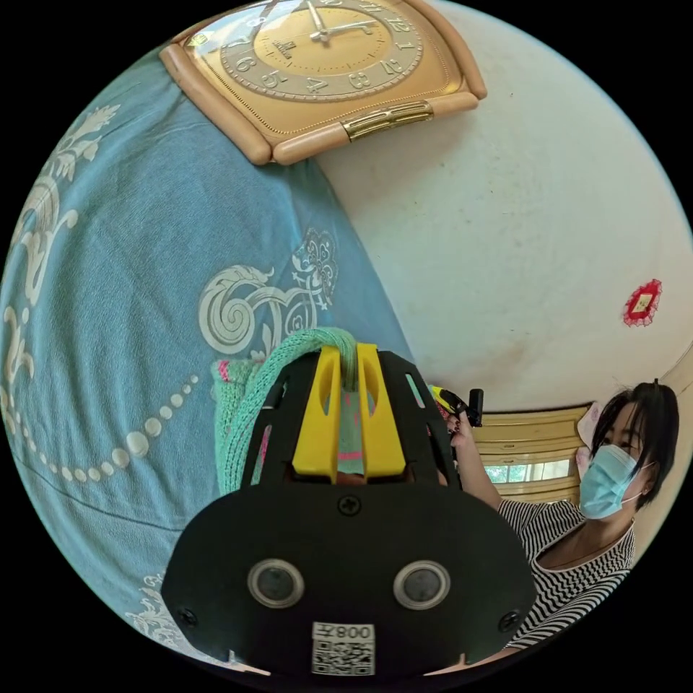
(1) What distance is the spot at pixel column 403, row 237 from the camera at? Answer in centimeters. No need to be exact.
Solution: Approximately 42 centimeters.
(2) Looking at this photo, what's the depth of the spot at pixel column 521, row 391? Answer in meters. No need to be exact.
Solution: Approximately 1.09 meters.
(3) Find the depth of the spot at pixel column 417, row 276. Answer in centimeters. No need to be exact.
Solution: Approximately 52 centimeters.
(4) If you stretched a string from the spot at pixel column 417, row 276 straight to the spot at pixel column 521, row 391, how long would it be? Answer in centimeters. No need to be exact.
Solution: Approximately 125 centimeters.
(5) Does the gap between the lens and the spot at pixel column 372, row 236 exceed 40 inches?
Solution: No.
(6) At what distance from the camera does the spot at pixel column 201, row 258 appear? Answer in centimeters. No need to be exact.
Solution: Approximately 15 centimeters.
